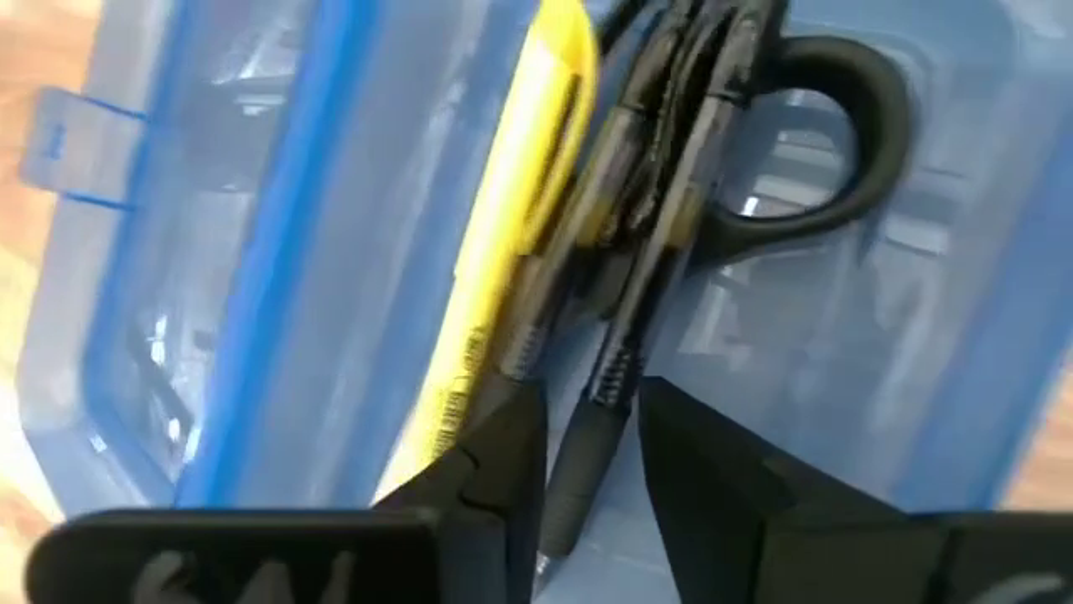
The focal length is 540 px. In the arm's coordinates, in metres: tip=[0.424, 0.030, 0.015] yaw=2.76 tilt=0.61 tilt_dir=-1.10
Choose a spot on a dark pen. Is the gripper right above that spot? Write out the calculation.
Dark pen: at (629, 319)
Where the gripper would land: (593, 396)
Offset right in the image ≈ 0.008 m
Offset up in the image ≈ 0.015 m
Image right, in the arm's axes = (cos(yaw), sin(yaw)) = (cos(2.76), sin(2.76)) = (-0.928, 0.372)
Image up, in the arm's axes = (-sin(yaw), cos(yaw)) = (-0.372, -0.928)
Move = offset right * image right + offset up * image up = 0.008 * (-0.928, 0.372) + 0.015 * (-0.372, -0.928) = (-0.013, -0.011) m
Target = tip + move = (0.424, 0.030) + (-0.013, -0.011) = (0.411, 0.019) m
Length of the move = sqrt((-0.013)^2 + (-0.011)^2) = 0.017 m
Lined up (within 0.02 m)? 0.017 < 0.02, so yes
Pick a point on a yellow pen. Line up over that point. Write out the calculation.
Yellow pen: at (512, 252)
Where the gripper would land: (593, 396)
Offset right in the image ≈ -0.016 m
Offset up in the image ≈ 0.029 m
Image right, in the arm's axes = (cos(yaw), sin(yaw)) = (cos(2.76), sin(2.76)) = (-0.928, 0.372)
Image up, in the arm's axes = (-sin(yaw), cos(yaw)) = (-0.372, -0.928)
Move = offset right * image right + offset up * image up = -0.016 * (-0.928, 0.372) + 0.029 * (-0.372, -0.928) = (0.004, -0.033) m
Target = tip + move = (0.424, 0.030) + (0.004, -0.033) = (0.428, -0.003) m
Length of the move = sqrt(0.004^2 + (-0.033)^2) = 0.033 m
Already lined up (within 0.02 m)? 0.033 >= 0.02, so no
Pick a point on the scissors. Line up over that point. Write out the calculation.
Scissors: at (822, 141)
Where the gripper would land: (593, 396)
Offset right in the image ≈ 0.042 m
Offset up in the image ≈ 0.050 m
Image right, in the arm's axes = (cos(yaw), sin(yaw)) = (cos(2.76), sin(2.76)) = (-0.928, 0.372)
Image up, in the arm's axes = (-sin(yaw), cos(yaw)) = (-0.372, -0.928)
Move = offset right * image right + offset up * image up = 0.042 * (-0.928, 0.372) + 0.050 * (-0.372, -0.928) = (-0.058, -0.031) m
Target = tip + move = (0.424, 0.030) + (-0.058, -0.031) = (0.366, -0.001) m
Length of the move = sqrt((-0.058)^2 + (-0.031)^2) = 0.066 m
Already lined up (within 0.02 m)? 0.066 >= 0.02, so no
